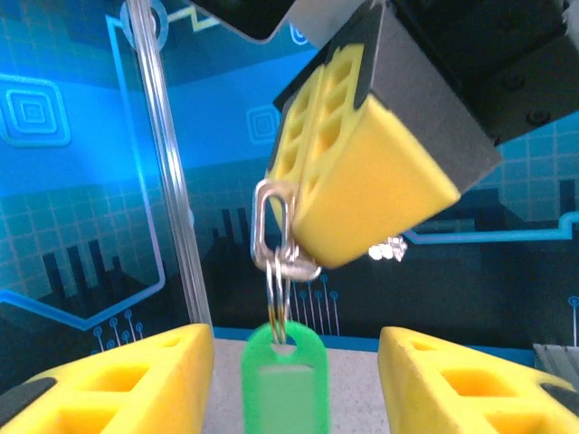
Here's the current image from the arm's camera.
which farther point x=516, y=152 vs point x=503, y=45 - point x=516, y=152
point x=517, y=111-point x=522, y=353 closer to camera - point x=517, y=111
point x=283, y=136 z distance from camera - 121 mm
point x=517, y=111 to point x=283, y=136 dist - 77 mm
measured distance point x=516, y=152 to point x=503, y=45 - 567 mm
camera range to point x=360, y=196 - 84 mm
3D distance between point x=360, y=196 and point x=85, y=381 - 68 mm
